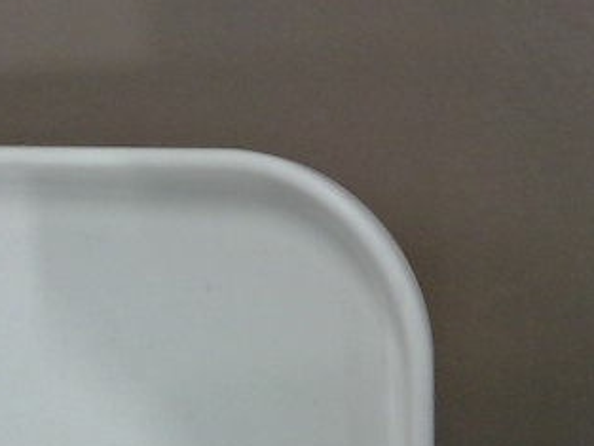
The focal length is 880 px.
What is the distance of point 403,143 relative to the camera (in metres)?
0.163

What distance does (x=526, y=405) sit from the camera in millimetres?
164

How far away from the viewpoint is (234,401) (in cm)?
18.0

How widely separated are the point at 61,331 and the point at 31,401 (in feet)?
0.056

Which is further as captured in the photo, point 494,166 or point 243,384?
point 243,384

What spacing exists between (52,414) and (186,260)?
0.046 meters

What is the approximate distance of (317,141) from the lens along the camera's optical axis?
0.169 m

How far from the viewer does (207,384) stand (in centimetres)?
18.2

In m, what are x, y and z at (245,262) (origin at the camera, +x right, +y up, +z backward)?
(-0.010, -0.008, -0.176)

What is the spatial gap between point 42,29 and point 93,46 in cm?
1.3

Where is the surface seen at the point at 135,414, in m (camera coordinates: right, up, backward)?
(-0.033, -0.039, -0.187)

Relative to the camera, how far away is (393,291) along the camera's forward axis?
161 mm

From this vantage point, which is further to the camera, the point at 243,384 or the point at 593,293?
the point at 243,384

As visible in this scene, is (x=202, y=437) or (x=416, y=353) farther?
(x=202, y=437)

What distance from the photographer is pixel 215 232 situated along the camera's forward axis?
0.584ft

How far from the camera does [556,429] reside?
16.3 cm

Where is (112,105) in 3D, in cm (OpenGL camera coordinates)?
(-3.8, 2.5, -18.3)

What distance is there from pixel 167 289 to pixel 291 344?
2.8 centimetres

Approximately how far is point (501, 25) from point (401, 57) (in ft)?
0.063

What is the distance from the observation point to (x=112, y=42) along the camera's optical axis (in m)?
0.181
